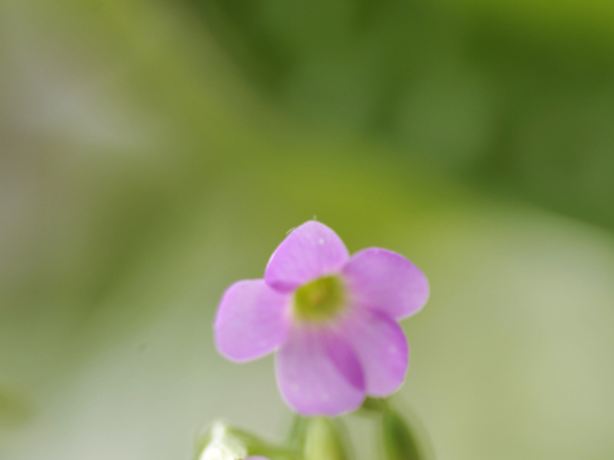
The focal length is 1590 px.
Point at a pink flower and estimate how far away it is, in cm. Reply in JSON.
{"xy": [326, 320], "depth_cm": 12.3}
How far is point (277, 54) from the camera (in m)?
0.170
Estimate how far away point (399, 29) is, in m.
0.175
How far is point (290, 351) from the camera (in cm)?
12.1
